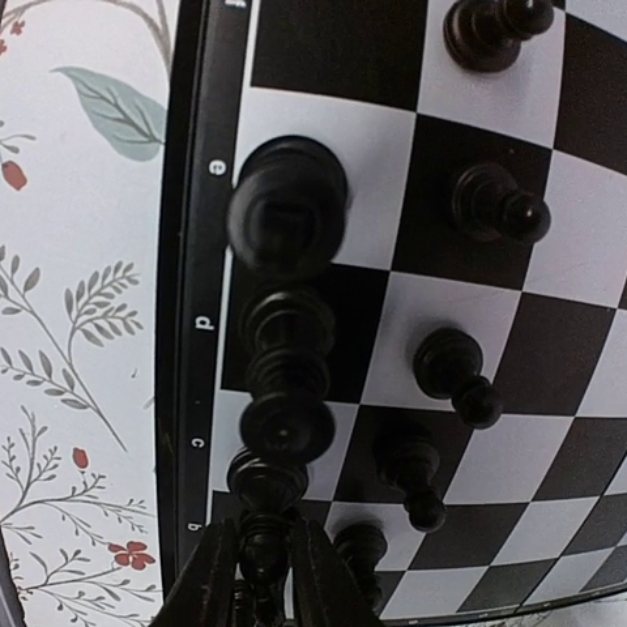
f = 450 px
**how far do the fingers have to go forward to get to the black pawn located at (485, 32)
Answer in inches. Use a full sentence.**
For the fingertips to be even with the black pawn located at (485, 32), the arm must advance 0.4 in.

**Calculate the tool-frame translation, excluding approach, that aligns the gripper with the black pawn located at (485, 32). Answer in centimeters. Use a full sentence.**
In the gripper frame, pointing the fingers straight at the black pawn located at (485, 32) calls for a shift of 3.8 cm right and 10.5 cm up.

